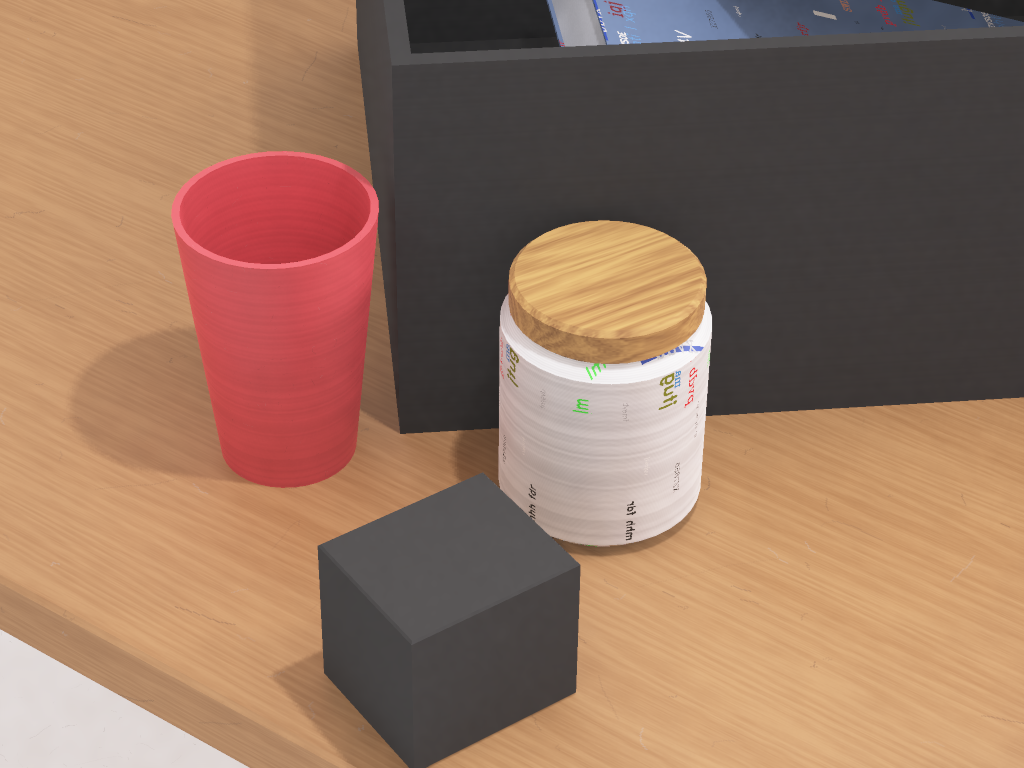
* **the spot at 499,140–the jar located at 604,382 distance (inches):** 3.9
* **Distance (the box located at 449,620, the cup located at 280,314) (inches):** 5.8
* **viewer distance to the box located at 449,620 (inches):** 33.2
